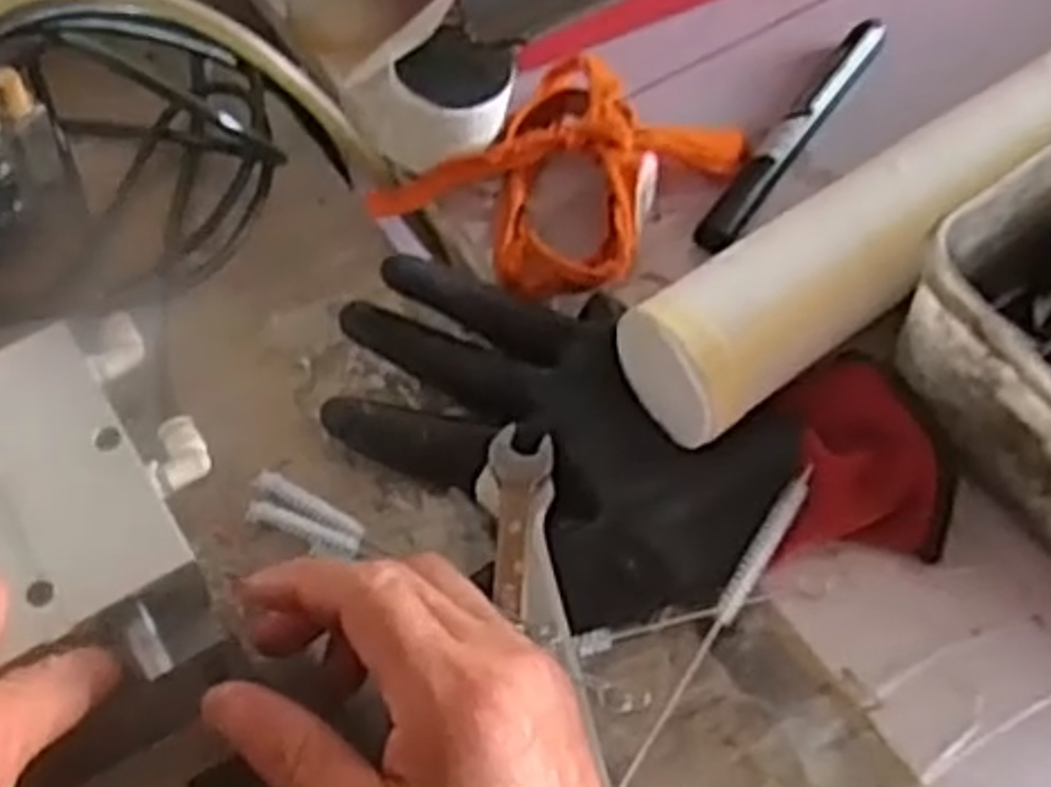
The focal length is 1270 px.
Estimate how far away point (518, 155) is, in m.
0.50
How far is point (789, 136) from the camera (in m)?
0.52
